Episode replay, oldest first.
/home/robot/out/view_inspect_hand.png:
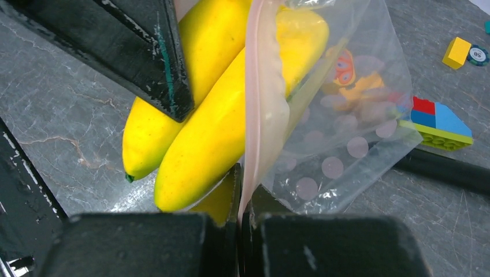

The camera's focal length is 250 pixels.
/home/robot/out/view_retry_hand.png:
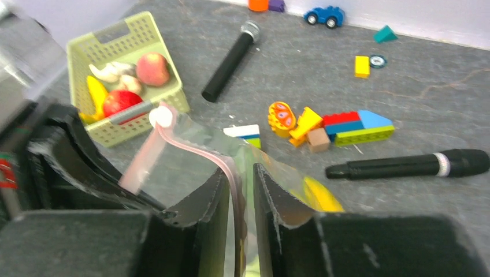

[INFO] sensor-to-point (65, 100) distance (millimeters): 605
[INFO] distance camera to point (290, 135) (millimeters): 464
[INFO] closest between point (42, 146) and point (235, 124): point (42, 146)
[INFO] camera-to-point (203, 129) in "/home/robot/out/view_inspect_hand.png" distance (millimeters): 119
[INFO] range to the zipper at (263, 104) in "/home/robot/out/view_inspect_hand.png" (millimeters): 108
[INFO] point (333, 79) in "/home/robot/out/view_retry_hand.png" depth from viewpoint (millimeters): 527
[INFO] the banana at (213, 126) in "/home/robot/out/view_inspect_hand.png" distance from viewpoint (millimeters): 118
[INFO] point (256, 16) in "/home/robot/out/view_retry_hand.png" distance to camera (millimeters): 670
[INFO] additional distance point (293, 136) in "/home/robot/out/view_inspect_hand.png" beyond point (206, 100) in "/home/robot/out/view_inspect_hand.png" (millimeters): 167
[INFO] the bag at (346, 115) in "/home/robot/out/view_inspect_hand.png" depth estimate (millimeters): 309
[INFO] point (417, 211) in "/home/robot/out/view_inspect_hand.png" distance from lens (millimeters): 309
